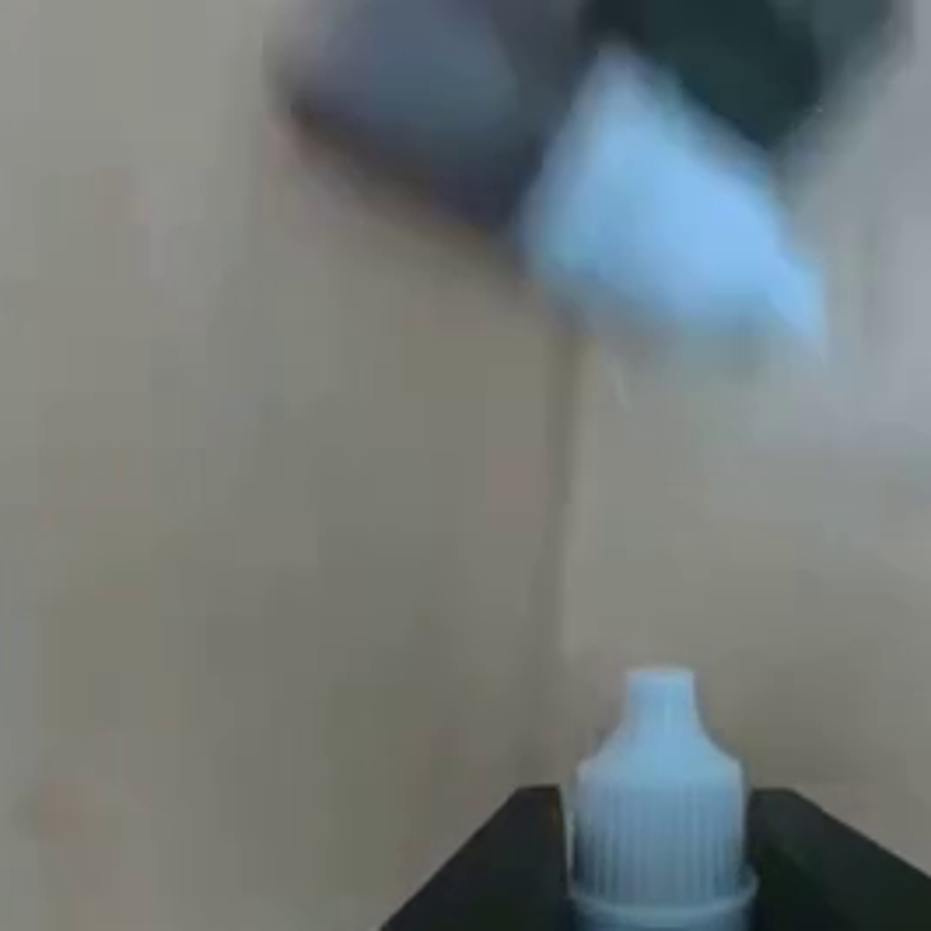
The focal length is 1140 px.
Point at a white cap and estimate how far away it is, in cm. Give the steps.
Location: (663, 876)
Opposite edges: (575, 827), (743, 827)
Apparent size = 743 − 575 = 168 px
Real size ≈ 1.4 cm
Depth = focal length × real size / apparent size = 1140 × 1.4 / 168 = 9.5 cm
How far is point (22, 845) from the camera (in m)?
0.12
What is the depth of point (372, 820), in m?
0.12
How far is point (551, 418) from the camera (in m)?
0.11
